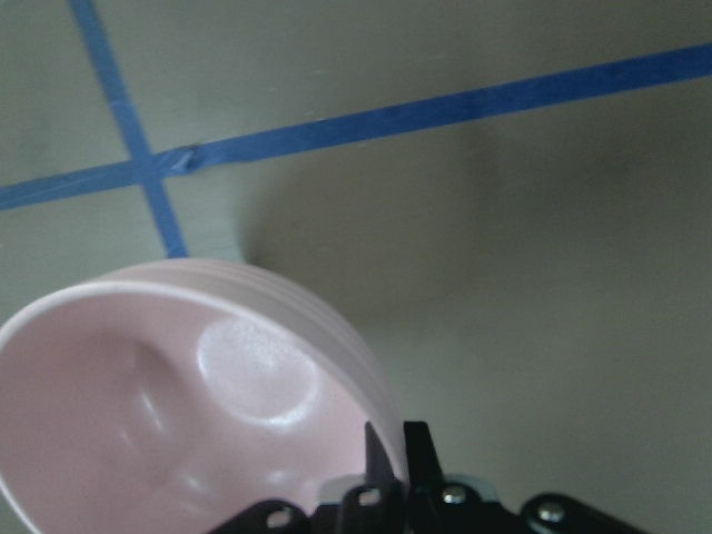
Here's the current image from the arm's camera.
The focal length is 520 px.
the point at (389, 134) distance to camera ... 18.6 cm.
distance camera to the point at (636, 387) ... 21.2 cm.
distance from camera to the point at (373, 17) ... 17.2 cm.
depth to the point at (150, 434) ... 17.4 cm.
lens-to-point at (191, 424) distance ... 18.2 cm.
sensor-to-point at (12, 43) distance ... 19.4 cm.
